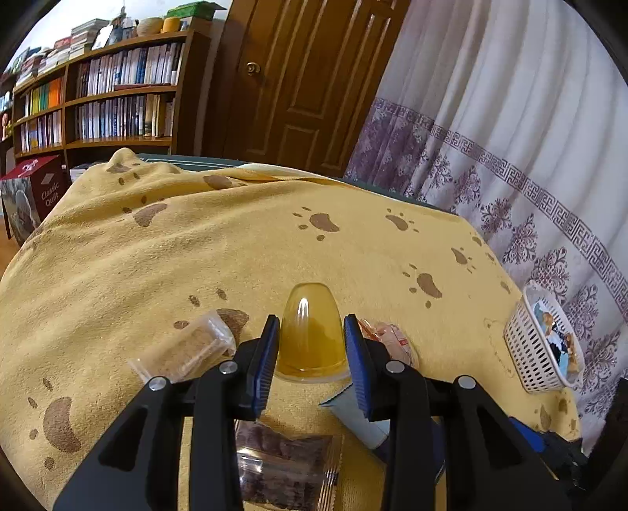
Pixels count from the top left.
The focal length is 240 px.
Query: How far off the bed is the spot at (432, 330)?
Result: around 0 mm
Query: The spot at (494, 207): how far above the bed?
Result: around 76 mm
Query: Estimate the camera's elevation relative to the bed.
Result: around 173 mm
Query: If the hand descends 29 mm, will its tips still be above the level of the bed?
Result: yes
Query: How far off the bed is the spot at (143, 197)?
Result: around 20 mm
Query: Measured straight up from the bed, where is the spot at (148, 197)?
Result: around 20 mm
